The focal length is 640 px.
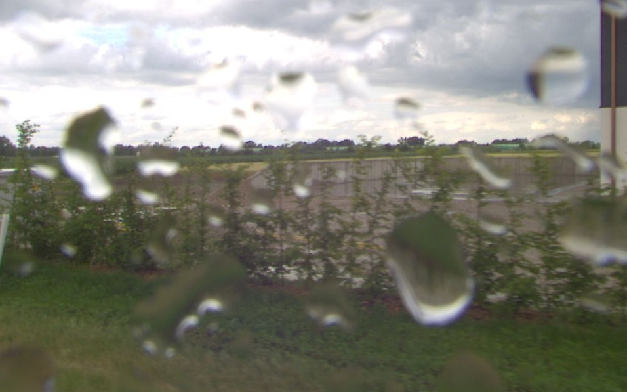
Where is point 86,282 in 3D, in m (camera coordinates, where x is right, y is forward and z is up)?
(-3.27, 9.23, -1.18)

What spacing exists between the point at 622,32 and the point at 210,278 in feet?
57.3

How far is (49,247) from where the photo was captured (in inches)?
421

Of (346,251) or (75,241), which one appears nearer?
(346,251)

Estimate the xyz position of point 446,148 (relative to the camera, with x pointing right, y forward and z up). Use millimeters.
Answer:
(1490, 7274, 518)

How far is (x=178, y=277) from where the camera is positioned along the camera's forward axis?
908 cm

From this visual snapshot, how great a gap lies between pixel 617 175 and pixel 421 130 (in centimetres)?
1618

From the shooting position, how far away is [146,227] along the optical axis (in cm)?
961

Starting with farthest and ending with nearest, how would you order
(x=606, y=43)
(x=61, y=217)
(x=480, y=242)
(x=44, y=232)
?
(x=606, y=43), (x=44, y=232), (x=61, y=217), (x=480, y=242)

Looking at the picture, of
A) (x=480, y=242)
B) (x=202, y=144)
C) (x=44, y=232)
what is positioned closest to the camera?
(x=480, y=242)

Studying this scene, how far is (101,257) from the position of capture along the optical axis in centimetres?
1005

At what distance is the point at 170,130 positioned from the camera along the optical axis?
9538 mm

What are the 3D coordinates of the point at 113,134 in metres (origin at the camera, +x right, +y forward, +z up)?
(-3.24, 10.31, 0.97)

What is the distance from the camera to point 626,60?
20.7 m

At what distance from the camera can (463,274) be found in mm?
7219

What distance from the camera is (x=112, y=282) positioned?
29.8ft

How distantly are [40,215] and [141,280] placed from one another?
2.82 meters

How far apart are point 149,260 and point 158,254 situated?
212 millimetres

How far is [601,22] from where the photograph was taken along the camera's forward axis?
20.9m

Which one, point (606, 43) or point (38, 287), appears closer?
point (38, 287)

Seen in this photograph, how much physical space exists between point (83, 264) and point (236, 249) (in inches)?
122

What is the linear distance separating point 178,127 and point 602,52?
16.4 m

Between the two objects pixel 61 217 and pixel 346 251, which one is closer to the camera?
pixel 346 251
